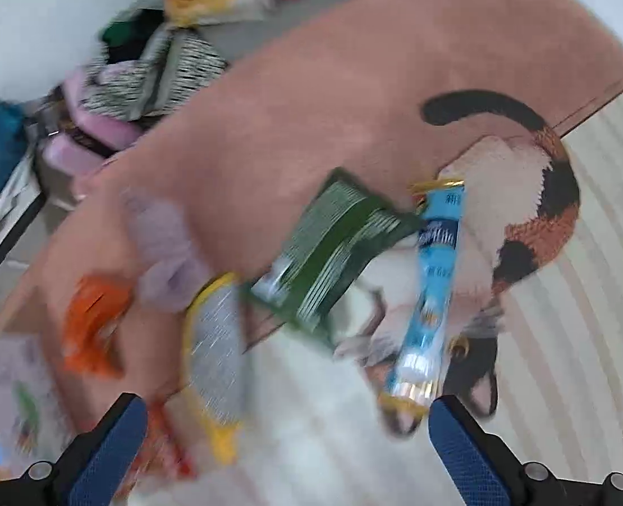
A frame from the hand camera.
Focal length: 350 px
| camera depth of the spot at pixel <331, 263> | 23 centimetres. |
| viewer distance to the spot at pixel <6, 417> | 22 centimetres. |
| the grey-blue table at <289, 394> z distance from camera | No grey-blue table in view. |
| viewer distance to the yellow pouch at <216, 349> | 25 centimetres. |
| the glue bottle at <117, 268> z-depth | Not in this picture. |
